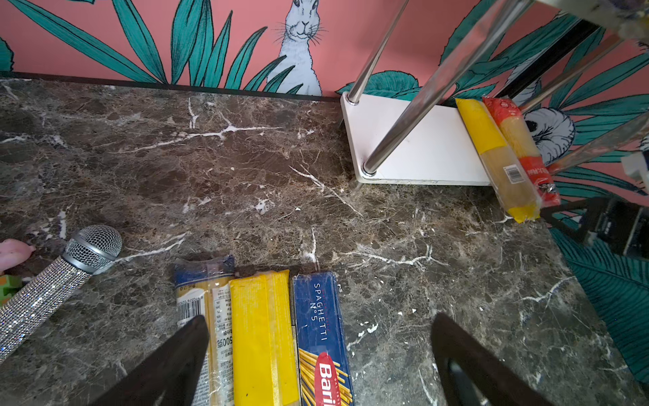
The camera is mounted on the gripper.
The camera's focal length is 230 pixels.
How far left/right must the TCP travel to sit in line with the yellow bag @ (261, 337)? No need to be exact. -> Just about 7 centimeters to the left.
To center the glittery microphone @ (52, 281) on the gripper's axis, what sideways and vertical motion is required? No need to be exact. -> Move the gripper 29 centimeters to the left and 10 centimeters down.
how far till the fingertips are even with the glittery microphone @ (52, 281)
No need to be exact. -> 13 centimeters ahead.
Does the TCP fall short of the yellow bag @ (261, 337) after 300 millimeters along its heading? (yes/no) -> no
